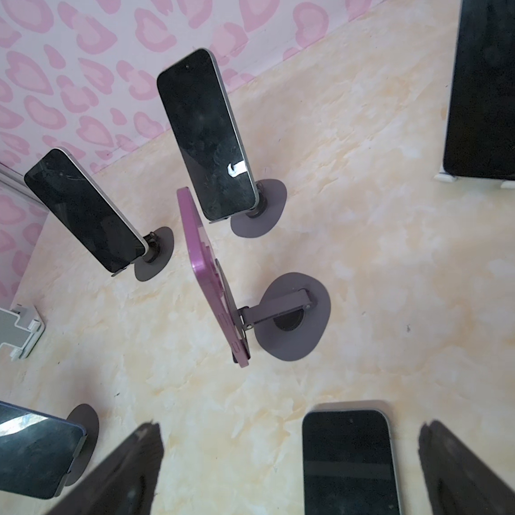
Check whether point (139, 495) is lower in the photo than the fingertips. yes
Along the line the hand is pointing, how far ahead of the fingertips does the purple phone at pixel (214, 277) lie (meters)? 0.090 m
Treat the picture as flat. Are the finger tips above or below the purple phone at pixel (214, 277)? below
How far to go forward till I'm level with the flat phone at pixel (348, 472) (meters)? 0.071 m
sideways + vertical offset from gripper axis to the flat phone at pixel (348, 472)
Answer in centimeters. right 4.7 cm; down 13.7 cm
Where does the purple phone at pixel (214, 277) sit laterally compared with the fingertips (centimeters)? left 4.0 cm
